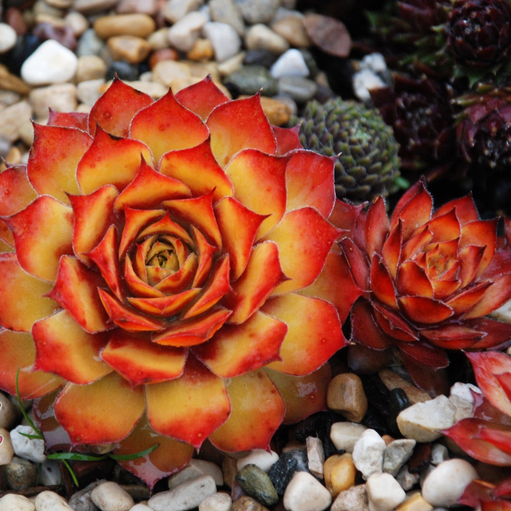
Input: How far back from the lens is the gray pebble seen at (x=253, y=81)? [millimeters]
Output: ~331 mm
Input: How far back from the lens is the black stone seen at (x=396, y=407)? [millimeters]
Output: ~253 mm
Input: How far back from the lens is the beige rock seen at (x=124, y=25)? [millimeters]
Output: ~340 mm
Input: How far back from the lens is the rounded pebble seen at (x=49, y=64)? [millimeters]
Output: ~336 mm
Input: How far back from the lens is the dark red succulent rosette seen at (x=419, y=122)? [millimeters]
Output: ~315 mm
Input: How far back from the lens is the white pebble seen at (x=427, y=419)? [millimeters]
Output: ~244 mm
